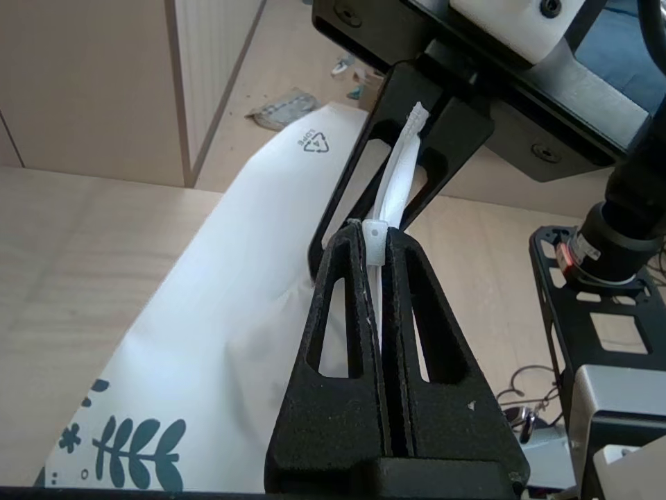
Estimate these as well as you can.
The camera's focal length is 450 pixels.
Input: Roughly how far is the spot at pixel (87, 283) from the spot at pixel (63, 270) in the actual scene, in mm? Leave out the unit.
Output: 20
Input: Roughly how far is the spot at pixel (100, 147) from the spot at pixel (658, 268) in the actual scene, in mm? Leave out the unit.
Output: 1733
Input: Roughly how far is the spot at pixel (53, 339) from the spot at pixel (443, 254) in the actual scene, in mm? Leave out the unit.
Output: 1304
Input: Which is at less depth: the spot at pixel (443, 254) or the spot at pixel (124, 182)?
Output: spot at pixel (124, 182)
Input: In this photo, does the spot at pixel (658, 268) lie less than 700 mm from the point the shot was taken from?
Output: nope
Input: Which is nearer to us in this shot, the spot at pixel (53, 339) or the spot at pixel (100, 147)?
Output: spot at pixel (53, 339)
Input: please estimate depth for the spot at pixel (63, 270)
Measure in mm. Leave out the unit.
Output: 290
